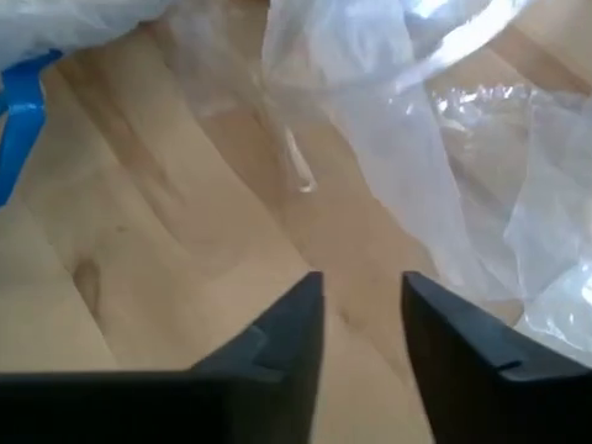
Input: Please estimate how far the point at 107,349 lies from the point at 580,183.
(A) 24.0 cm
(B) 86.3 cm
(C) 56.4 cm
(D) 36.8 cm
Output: (A)
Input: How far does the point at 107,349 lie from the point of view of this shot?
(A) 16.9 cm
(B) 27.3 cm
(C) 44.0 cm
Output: (A)
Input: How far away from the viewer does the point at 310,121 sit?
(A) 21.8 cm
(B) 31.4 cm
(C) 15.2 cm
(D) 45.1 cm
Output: (A)
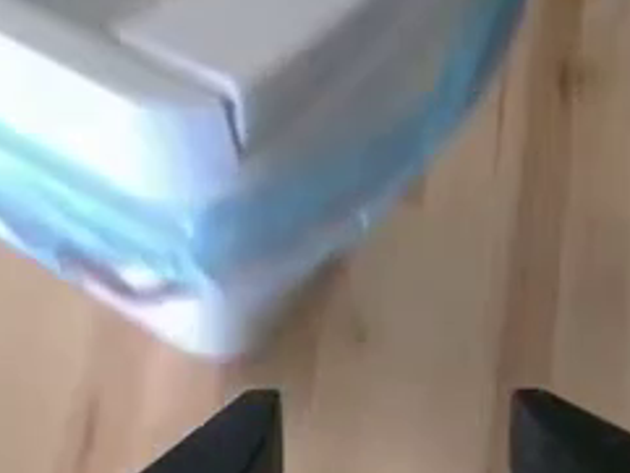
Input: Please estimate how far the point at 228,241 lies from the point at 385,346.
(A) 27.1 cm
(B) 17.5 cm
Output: (A)
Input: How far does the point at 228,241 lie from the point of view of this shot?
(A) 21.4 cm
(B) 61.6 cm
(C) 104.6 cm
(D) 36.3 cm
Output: (A)
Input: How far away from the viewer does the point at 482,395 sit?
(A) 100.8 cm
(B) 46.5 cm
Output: (B)
